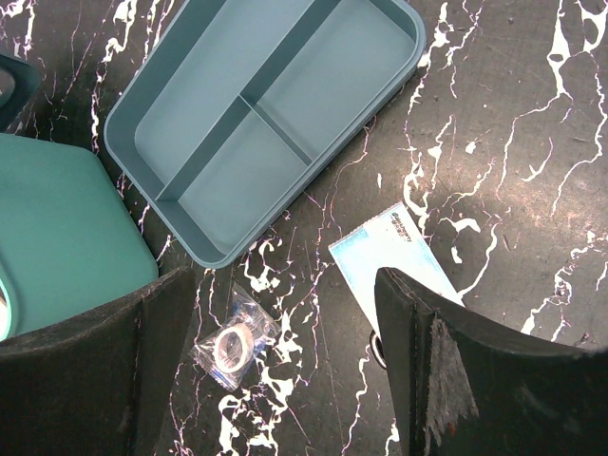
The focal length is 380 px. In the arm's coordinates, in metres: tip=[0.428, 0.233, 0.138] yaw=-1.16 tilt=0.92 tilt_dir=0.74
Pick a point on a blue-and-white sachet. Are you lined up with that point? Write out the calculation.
Blue-and-white sachet: at (389, 249)
Going straight down, the gripper lands at: (353, 251)
Gap right in the picture ≈ 0.024 m
Gap up in the picture ≈ 0.003 m
Picture right, in the arm's axes = (cos(yaw), sin(yaw)) = (cos(-1.16), sin(-1.16)) = (0.399, -0.917)
Picture up, in the arm's axes = (-sin(yaw), cos(yaw)) = (0.917, 0.399)
Move = gap right × picture right + gap up × picture up = 0.024 × (0.399, -0.917) + 0.003 × (0.917, 0.399) = (0.012, -0.021) m
Target = tip + move = (0.428, 0.233) + (0.012, -0.021) = (0.440, 0.212) m
Length of the move = √(0.012² + (-0.021)²) = 0.024 m
Lined up (within 0.02 m)? 0.024 ≥ 0.02, so no
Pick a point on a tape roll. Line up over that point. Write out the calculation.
Tape roll: at (231, 348)
Going straight down, the gripper lands at: (353, 251)
Gap right in the picture ≈ -0.093 m
Gap up in the picture ≈ -0.076 m
Picture right, in the arm's axes = (cos(yaw), sin(yaw)) = (cos(-1.16), sin(-1.16)) = (0.399, -0.917)
Picture up, in the arm's axes = (-sin(yaw), cos(yaw)) = (0.917, 0.399)
Move = gap right × picture right + gap up × picture up = -0.093 × (0.399, -0.917) + (-0.076) × (0.917, 0.399) = (-0.107, 0.055) m
Target = tip + move = (0.428, 0.233) + (-0.107, 0.055) = (0.321, 0.288) m
Length of the move = √((-0.107)² + 0.055²) = 0.120 m
Already lined up (within 0.02 m)? 0.120 ≥ 0.02, so no
